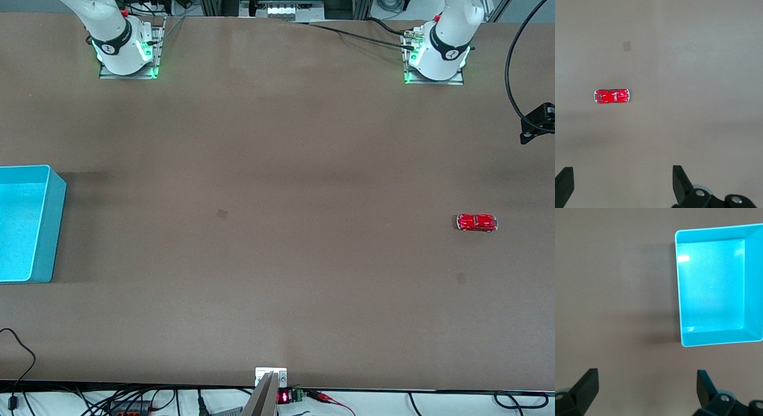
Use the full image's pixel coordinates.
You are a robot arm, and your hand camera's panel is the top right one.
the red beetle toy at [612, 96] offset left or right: left 6.2 centimeters
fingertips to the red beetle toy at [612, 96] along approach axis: 38.0 centimeters
